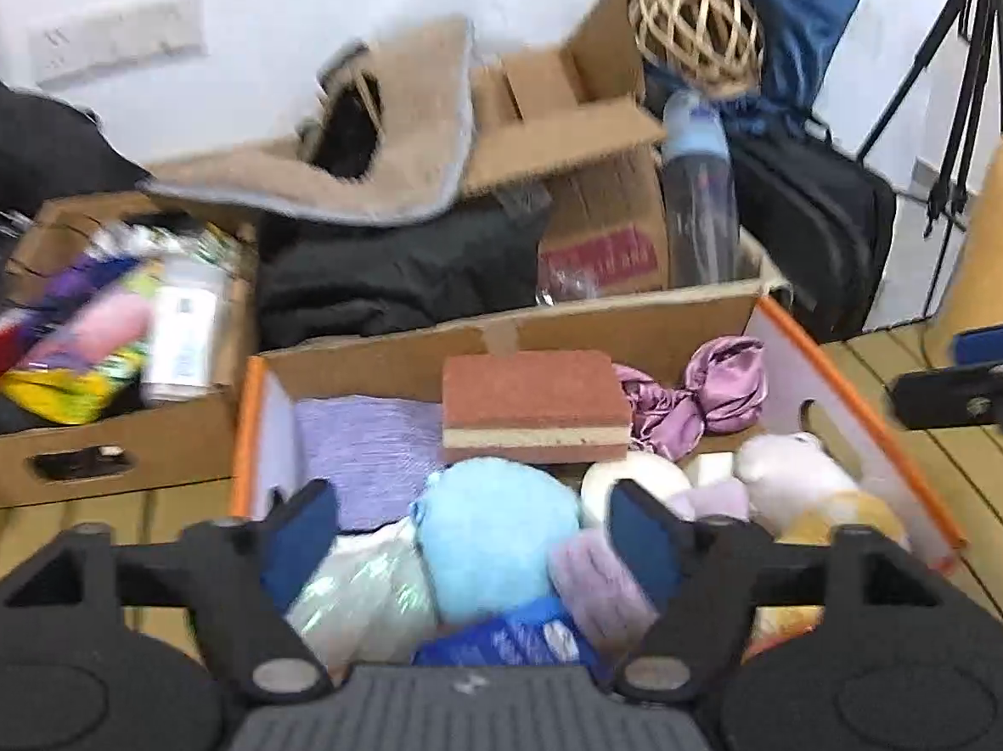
Operator: How far does the tripod lie from the point of view of this shot? Give it in inches. Format: JSON
Robot: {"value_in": 26.1}
Operator: For a two-finger grasp, how wide is the red sponge block? Give it in inches. Format: JSON
Robot: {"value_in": 3.8}
Operator: How far away from the viewer does the black bag sit? Give it in inches. Format: JSON
Robot: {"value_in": 18.3}
